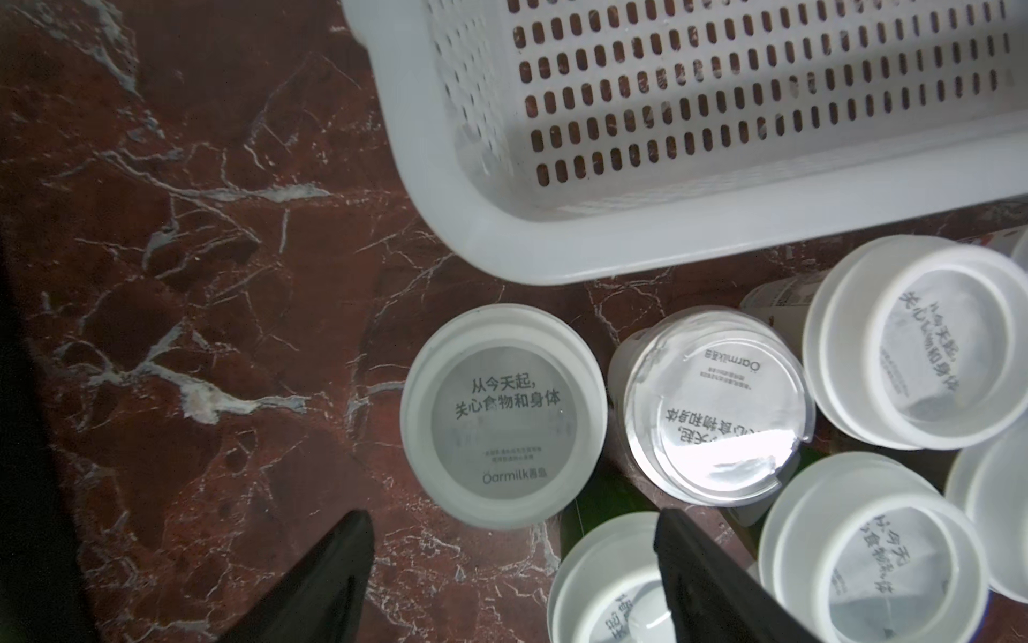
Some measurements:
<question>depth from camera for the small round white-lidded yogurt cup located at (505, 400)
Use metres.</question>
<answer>0.13 m</answer>
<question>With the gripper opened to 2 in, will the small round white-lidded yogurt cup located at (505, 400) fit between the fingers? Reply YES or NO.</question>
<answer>NO</answer>
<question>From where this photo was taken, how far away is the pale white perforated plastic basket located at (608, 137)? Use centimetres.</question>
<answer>18 cm</answer>
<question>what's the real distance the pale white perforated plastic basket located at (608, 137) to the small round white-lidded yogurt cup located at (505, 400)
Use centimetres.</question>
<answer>14 cm</answer>
